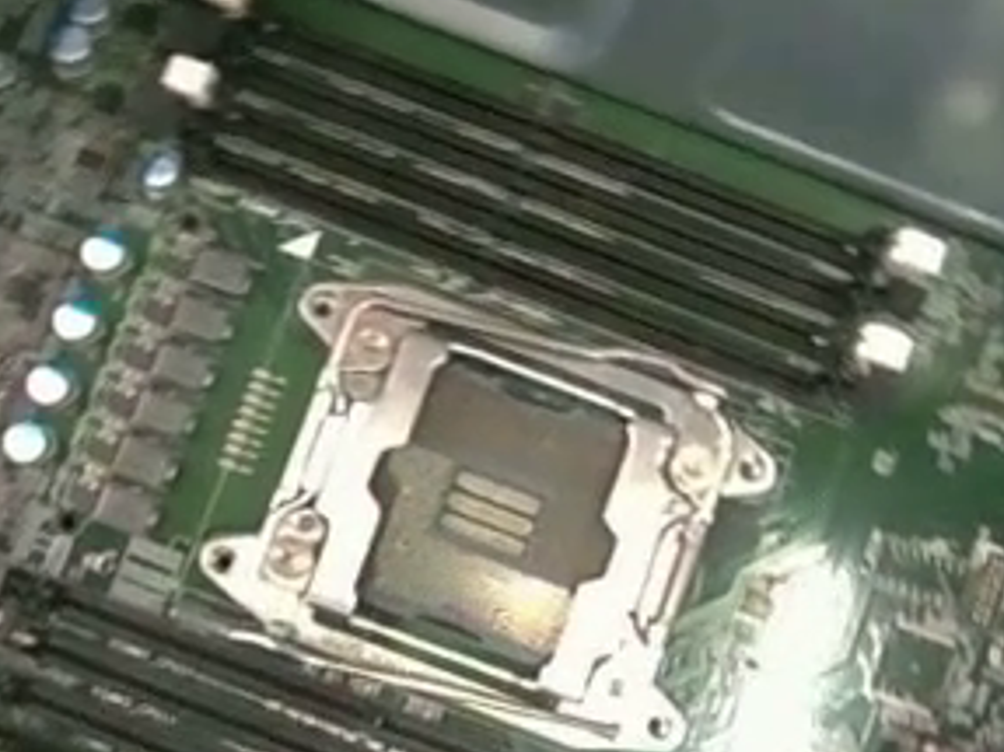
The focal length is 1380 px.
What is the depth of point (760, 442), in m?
0.287
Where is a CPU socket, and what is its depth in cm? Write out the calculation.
Pixel: (498, 494)
Opposite edges: (295, 445), (689, 577)
Span in pixels = sqrt((689 - 295)^2 + (577 - 445)^2) = 416 px
Real span ≈ 8.5 cm
Depth = focal length * real span / span in pixels = 1380 * 8.5 / 416 = 28.2 cm
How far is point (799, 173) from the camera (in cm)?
29.3
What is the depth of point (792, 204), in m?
0.292
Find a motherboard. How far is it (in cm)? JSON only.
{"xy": [365, 480], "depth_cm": 27.8}
